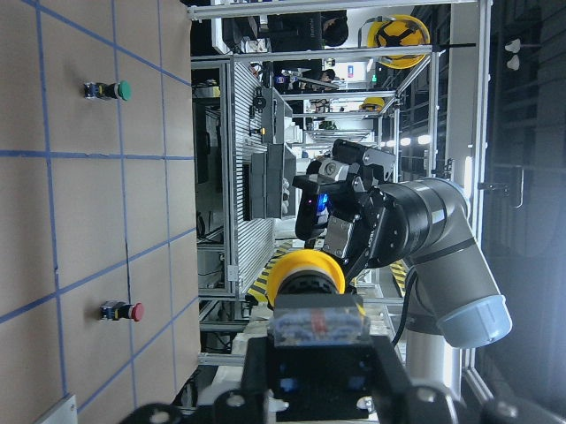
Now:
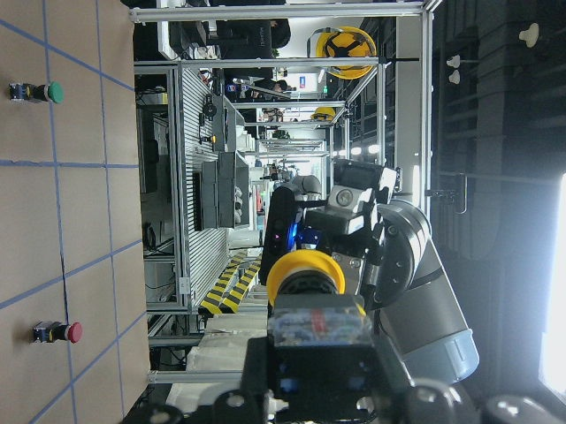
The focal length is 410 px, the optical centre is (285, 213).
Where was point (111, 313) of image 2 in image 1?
[168, 296]
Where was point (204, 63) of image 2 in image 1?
[255, 56]
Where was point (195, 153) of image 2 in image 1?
[245, 145]
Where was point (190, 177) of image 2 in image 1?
[240, 169]
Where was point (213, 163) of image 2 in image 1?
[262, 155]
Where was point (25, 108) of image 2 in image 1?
[96, 105]
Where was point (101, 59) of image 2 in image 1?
[161, 57]
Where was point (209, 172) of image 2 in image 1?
[258, 164]
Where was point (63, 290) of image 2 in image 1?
[126, 273]
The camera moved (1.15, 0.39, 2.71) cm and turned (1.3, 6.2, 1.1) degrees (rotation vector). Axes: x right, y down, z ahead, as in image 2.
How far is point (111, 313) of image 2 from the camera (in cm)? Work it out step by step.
In image 1: (168, 296)
Lens distortion: small
With the camera's turn undone = (168, 296) rotated by (-1.3, -6.2, -1.1) degrees = (119, 312)
Disparity in x = 119 - 111 = 8 px, too small to triangulate
Estimated depth ≈ 113.9 cm
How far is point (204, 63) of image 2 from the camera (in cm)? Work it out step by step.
In image 1: (255, 56)
Lens distortion: small
With the camera's turn undone = (255, 56) rotated by (-1.3, -6.2, -1.1) degrees = (207, 65)
Disparity in x = 207 - 204 = 3 px, too small to triangulate
Estimated depth ≈ 177.5 cm
